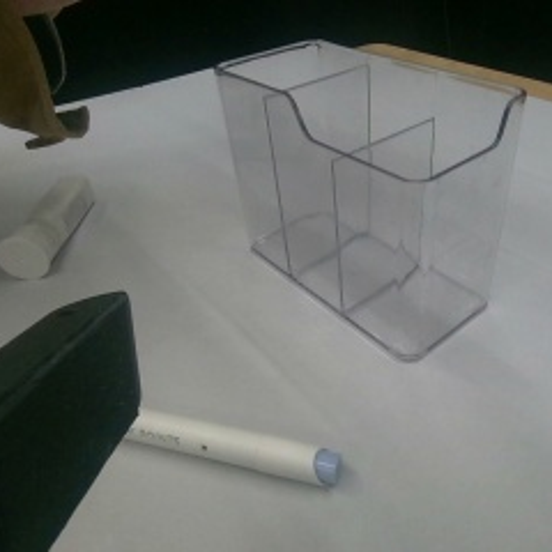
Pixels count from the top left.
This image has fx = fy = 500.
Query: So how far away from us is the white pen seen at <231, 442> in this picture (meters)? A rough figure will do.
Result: 0.18 m
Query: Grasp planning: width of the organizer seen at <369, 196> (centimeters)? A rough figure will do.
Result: 13 cm
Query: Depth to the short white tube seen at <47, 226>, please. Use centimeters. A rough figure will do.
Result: 28 cm
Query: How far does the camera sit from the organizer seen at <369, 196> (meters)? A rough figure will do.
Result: 0.18 m
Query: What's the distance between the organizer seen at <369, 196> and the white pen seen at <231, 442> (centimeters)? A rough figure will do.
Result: 10 cm
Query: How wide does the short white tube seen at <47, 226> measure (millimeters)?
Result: 25 mm
